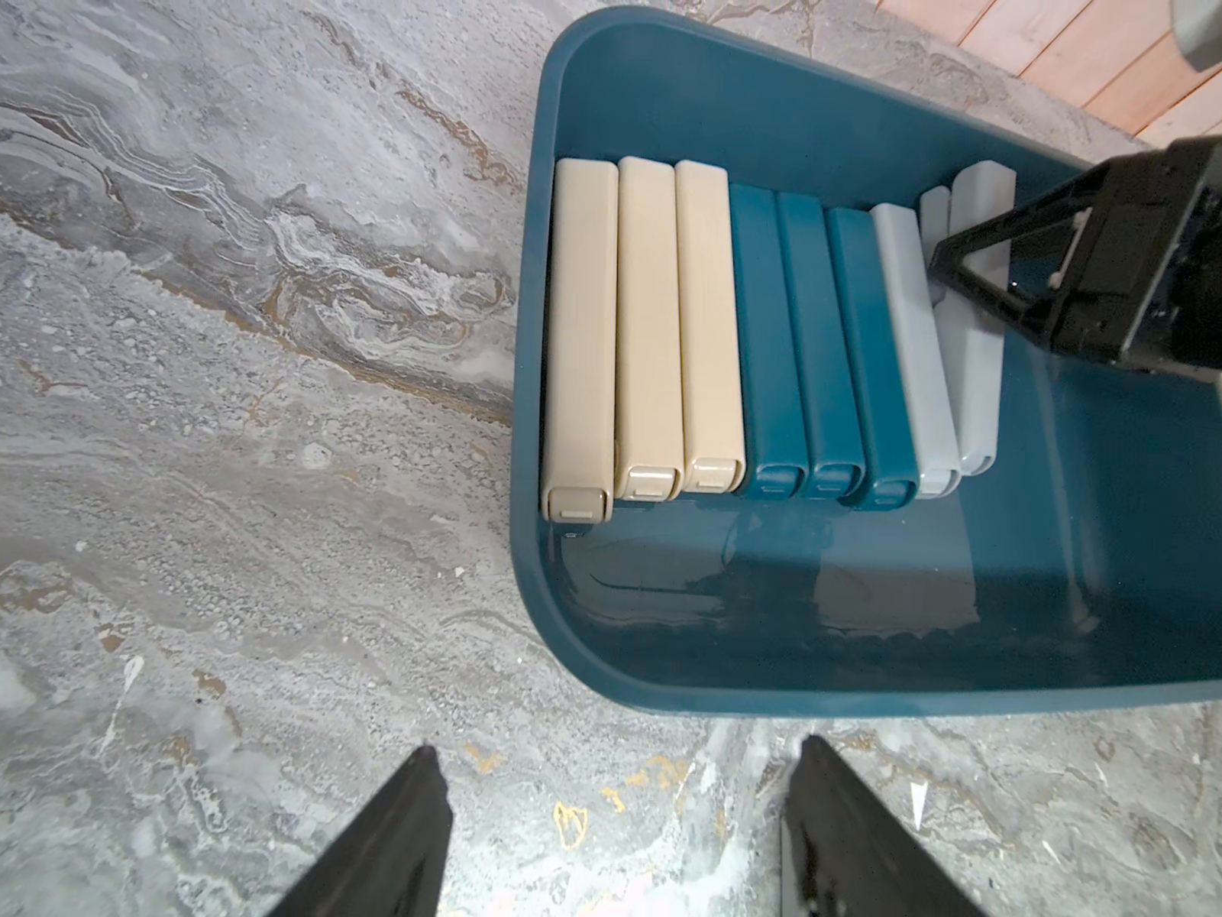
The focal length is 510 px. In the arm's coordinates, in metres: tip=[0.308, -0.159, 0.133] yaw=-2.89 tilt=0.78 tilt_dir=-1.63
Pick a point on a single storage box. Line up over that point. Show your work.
Single storage box: at (933, 636)
Going straight down, the gripper lands at: (536, 682)
Gap right in the picture ≈ 0.196 m
Gap up in the picture ≈ 0.014 m
Picture right, in the arm's axes = (cos(yaw), sin(yaw)) = (cos(-2.89), sin(-2.89)) = (-0.969, -0.249)
Picture up, in the arm's axes = (-sin(yaw), cos(yaw)) = (0.249, -0.969)
Move = gap right * picture right + gap up * picture up = 0.196 * (-0.969, -0.249) + 0.014 * (0.249, -0.969) = (-0.186, -0.062) m
New position = tip + move = (0.308, -0.159) + (-0.186, -0.062) = (0.122, -0.221) m
Length of the move = sqrt((-0.186)^2 + (-0.062)^2) = 0.196 m
Lined up already (within 0.02 m)? 0.196 >= 0.02, so no
